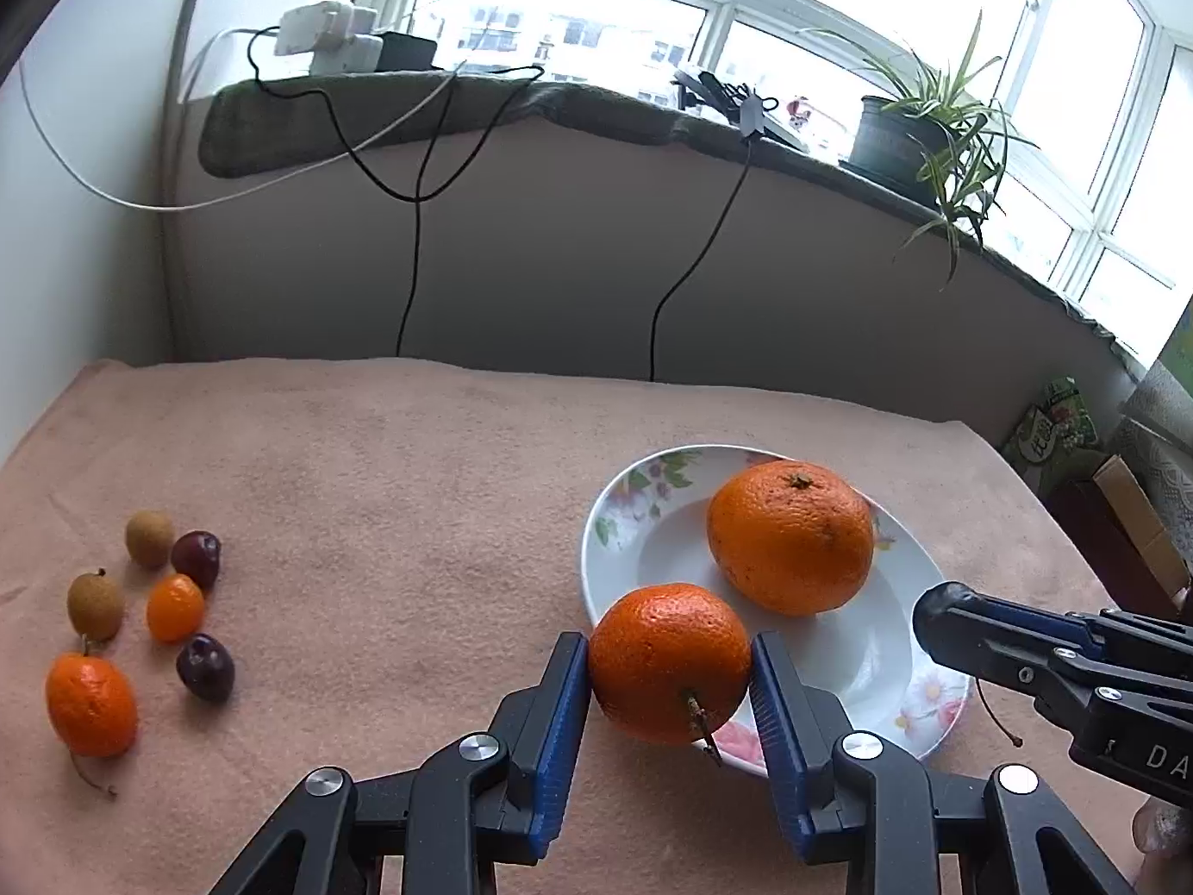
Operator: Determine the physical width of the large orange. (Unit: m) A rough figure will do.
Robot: 0.07 metres
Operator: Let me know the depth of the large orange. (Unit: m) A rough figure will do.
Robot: 0.20 metres
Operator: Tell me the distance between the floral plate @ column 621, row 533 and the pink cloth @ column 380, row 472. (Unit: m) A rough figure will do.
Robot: 0.12 metres
